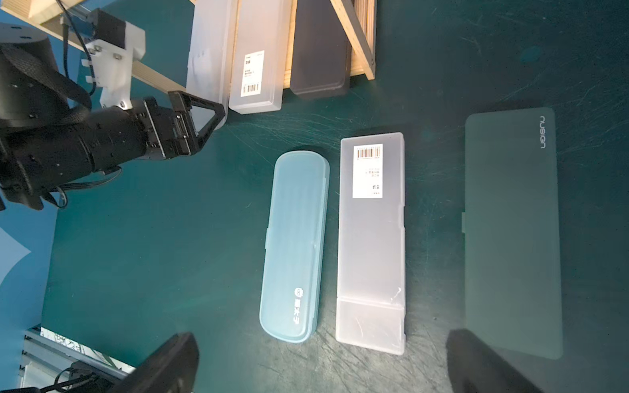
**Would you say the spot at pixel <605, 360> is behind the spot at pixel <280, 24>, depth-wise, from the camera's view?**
No.

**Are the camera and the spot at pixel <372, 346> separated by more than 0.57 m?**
No.

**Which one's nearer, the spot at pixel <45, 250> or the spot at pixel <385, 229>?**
The spot at pixel <385, 229>.

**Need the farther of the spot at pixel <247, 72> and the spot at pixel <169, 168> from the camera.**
The spot at pixel <169, 168>.

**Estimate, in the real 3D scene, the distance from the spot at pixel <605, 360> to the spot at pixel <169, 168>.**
0.58 m.

